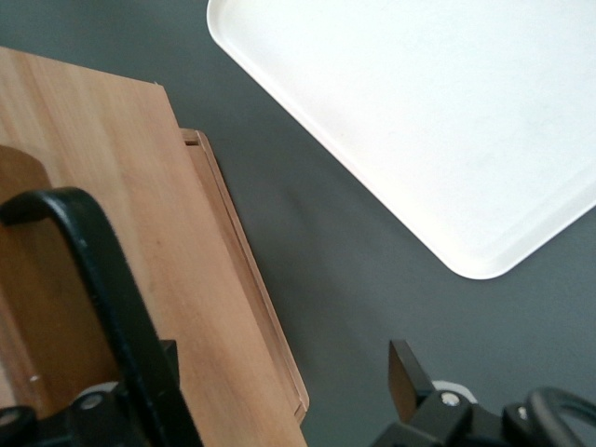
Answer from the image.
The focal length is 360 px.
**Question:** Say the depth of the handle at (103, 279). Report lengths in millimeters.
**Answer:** Maybe 101 millimeters.

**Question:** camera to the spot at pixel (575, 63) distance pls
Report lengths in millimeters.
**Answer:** Depth: 261 millimeters.

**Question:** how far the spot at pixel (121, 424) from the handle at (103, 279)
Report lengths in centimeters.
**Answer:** 3.8 centimeters or so.

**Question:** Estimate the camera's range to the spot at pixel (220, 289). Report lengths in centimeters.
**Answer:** Roughly 20.2 centimeters.

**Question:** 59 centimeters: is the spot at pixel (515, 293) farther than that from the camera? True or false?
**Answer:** False.

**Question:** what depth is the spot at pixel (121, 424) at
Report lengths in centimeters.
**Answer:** About 8.8 centimeters from the camera.

